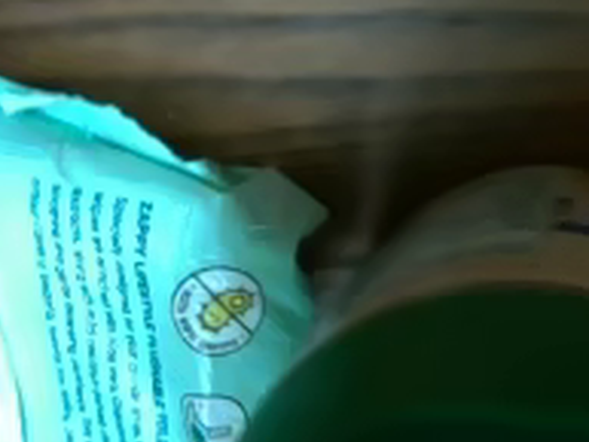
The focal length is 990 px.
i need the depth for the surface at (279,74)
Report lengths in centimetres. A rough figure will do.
16 centimetres.
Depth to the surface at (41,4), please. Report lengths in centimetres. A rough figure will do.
17 centimetres.
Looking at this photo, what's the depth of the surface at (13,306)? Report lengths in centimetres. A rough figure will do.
15 centimetres.
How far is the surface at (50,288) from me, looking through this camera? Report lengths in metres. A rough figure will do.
0.15 metres.
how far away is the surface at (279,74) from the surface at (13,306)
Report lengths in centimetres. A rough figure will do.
5 centimetres.
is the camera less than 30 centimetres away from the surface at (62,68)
Yes.
